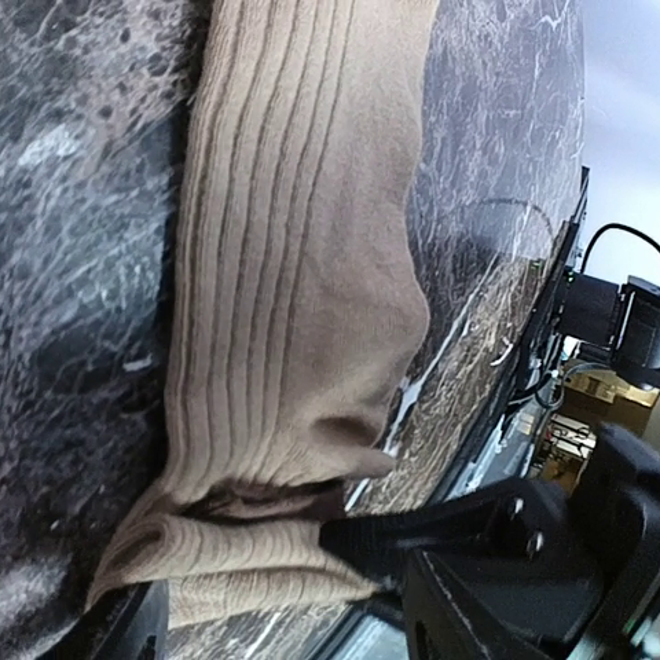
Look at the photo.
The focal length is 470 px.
I'd like the distance from the camera to the tan ribbed knit sock. In inches, please. Round it.

4 inches

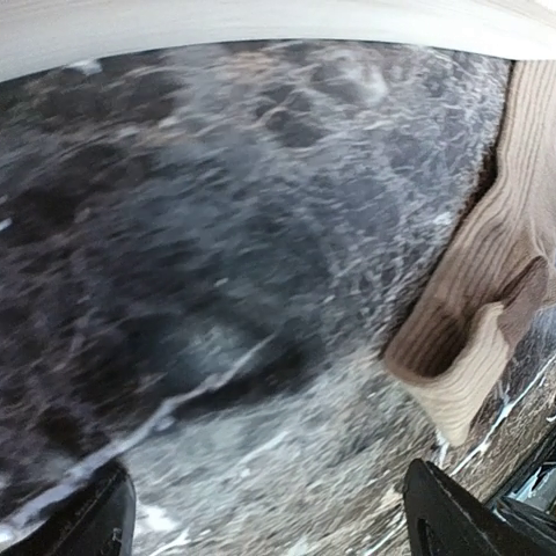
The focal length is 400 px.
I'd like the distance from the camera to the tan sock. In inches, please. Round it.

6 inches

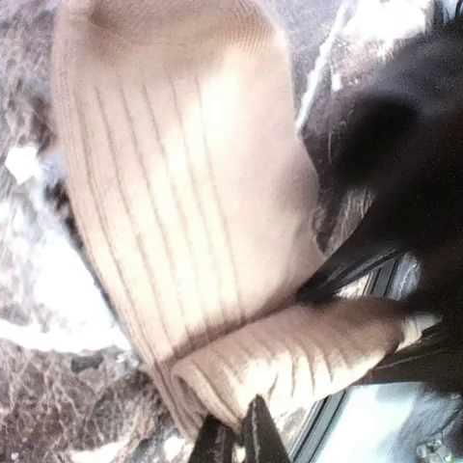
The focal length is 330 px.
I'd like the distance from the camera to the tan-brown ribbed fabric sock at (193, 183). In inches, please. Round it.

3 inches

